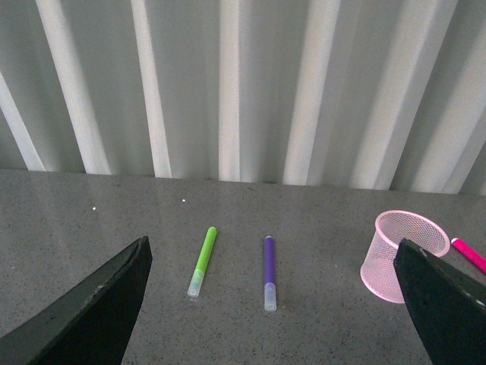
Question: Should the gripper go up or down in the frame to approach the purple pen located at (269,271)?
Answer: Down.

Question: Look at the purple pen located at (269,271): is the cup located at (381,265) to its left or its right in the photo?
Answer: Right.

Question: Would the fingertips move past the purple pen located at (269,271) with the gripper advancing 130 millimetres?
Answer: No.

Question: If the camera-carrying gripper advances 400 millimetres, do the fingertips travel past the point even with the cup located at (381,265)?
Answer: Yes.

